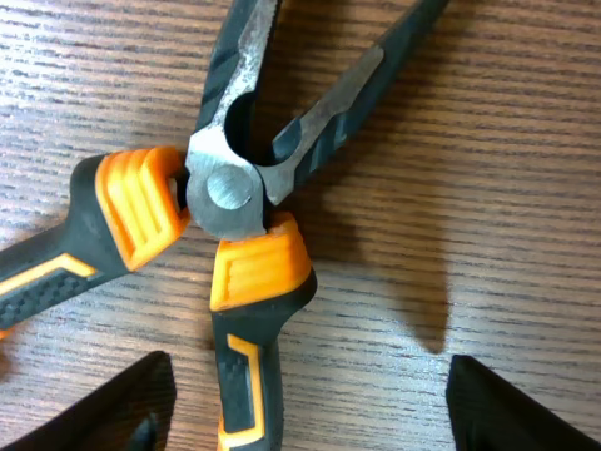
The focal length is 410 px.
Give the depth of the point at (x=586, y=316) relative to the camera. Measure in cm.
about 9.8 cm
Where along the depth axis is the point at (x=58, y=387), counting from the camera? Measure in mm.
about 113 mm
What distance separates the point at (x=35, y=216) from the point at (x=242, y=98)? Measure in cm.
about 5.8 cm
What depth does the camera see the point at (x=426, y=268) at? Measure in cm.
about 9.5 cm
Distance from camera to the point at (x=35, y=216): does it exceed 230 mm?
no
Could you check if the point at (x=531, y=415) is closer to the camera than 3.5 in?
yes
